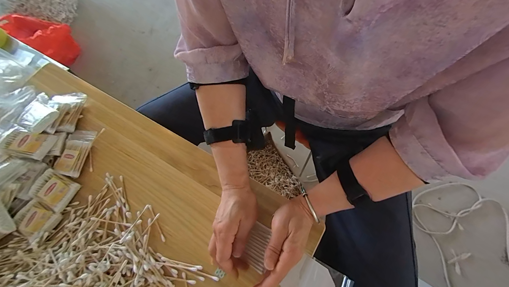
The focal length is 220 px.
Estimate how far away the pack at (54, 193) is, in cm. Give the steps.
Edge pixels: (37, 179), (71, 200)
Real size ~ 7.7 cm
Size in pixels = sqrt((71 - 37)**2 + (200 - 179)**2) = 40 px
Distance = focal length * real size / size in pixels = 220 * 7.7 / 40 = 42.4 cm
